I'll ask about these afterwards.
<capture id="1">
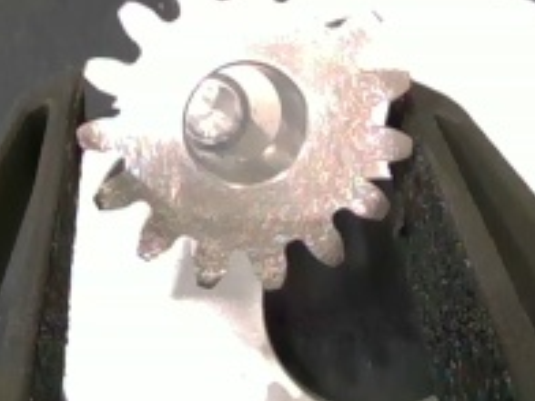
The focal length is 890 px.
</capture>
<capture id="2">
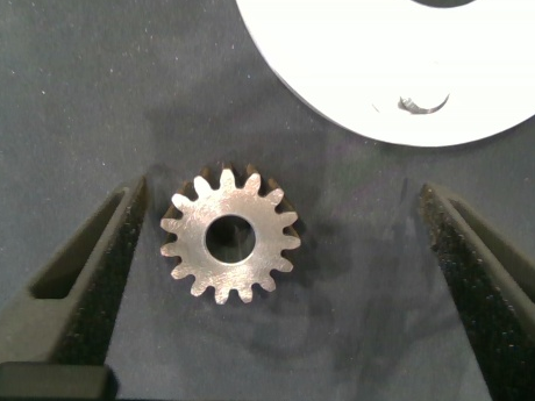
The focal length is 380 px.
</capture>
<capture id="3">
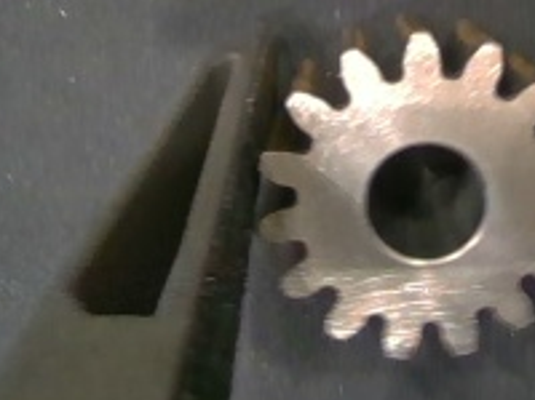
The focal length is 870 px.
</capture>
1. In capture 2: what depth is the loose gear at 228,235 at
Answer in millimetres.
134 mm
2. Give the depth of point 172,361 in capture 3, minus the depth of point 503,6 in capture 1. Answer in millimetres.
-115 mm
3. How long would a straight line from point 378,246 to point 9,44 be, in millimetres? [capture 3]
61 mm
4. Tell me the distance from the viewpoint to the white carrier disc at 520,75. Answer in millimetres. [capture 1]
193 mm
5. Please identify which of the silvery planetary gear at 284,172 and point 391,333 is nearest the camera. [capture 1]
the silvery planetary gear at 284,172
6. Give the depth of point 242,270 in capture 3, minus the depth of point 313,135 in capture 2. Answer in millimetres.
-31 mm
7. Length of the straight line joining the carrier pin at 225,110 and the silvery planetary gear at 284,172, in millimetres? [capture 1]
11 mm
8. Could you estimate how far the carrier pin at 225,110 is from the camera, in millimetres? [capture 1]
107 mm
